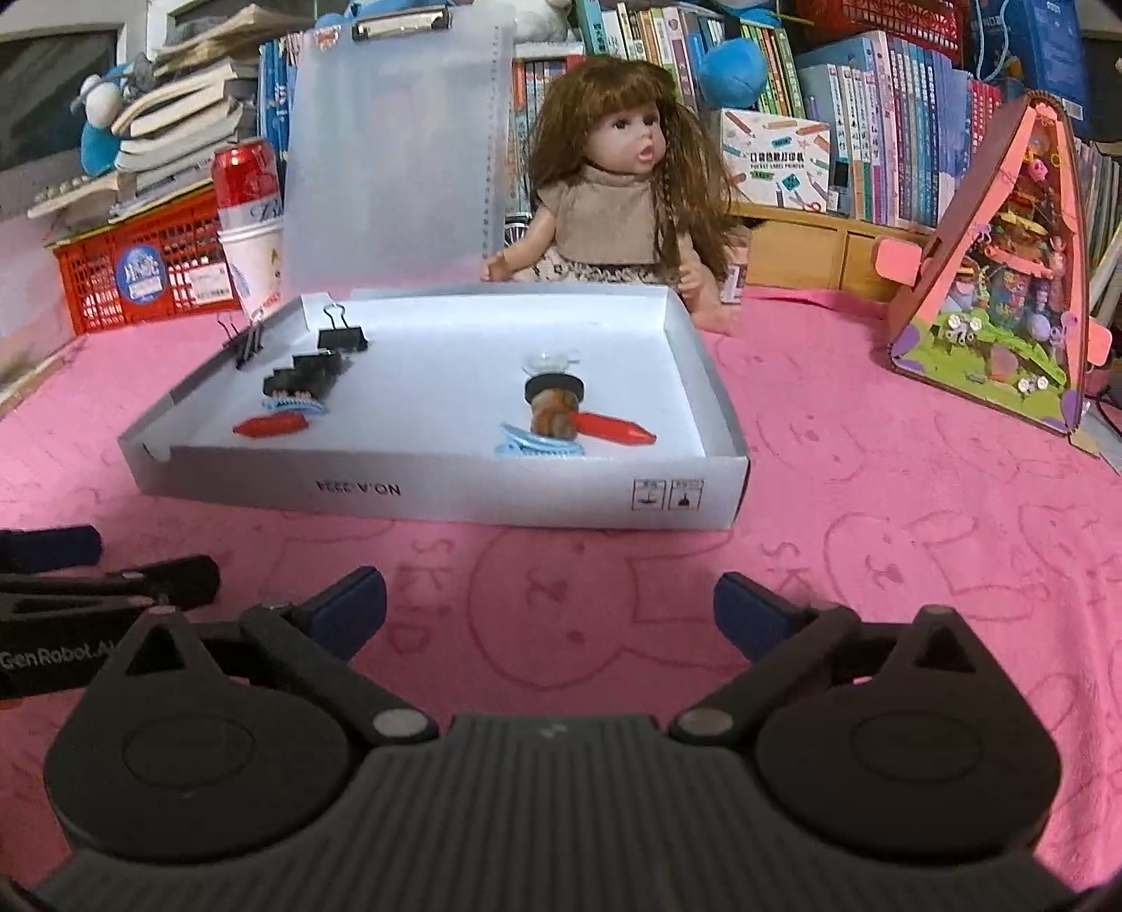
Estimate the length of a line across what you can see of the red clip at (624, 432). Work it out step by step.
Physical size ≈ 4.1 cm
Endpoints: (572, 419), (655, 440)
Apparent size = √((655 - 572)² + (440 - 419)²) = 86 px
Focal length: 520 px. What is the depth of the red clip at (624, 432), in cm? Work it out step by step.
Distance = focal length · physical size / apparent size = 520 · 4.1 / 86 = 24.8 cm
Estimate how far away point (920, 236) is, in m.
0.436
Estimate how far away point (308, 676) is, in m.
0.064
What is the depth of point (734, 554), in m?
0.191
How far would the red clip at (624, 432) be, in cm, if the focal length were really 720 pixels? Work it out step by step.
Distance = focal length · physical size / apparent size = 720 · 4.1 / 86 = 34.3 cm
